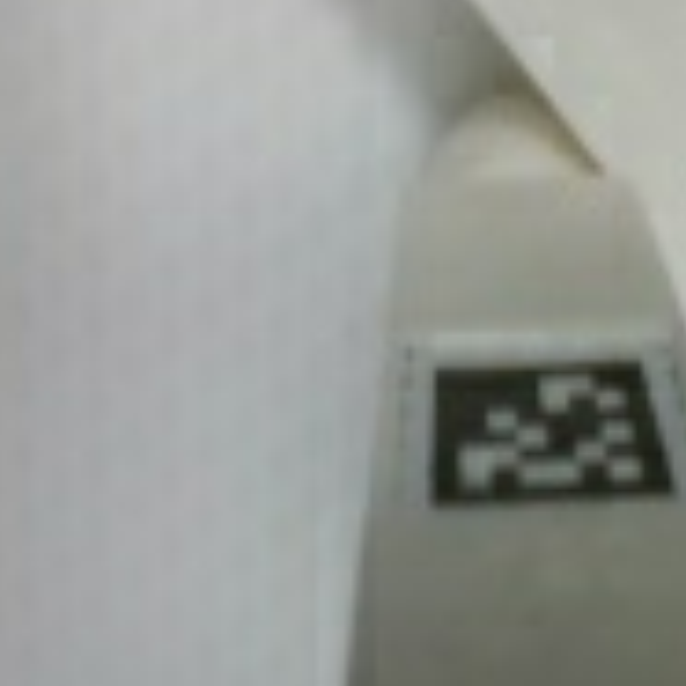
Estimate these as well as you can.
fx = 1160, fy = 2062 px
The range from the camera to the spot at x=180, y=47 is 18.7 centimeters.
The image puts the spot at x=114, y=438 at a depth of 19.9 centimeters.
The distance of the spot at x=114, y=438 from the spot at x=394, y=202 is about 5.1 centimeters.
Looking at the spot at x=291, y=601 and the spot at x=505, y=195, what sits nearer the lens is the spot at x=505, y=195.
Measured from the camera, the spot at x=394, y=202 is 18.7 centimeters away.
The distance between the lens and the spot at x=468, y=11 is 18.1 centimeters.
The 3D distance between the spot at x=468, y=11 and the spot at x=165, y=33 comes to 4.7 centimeters.
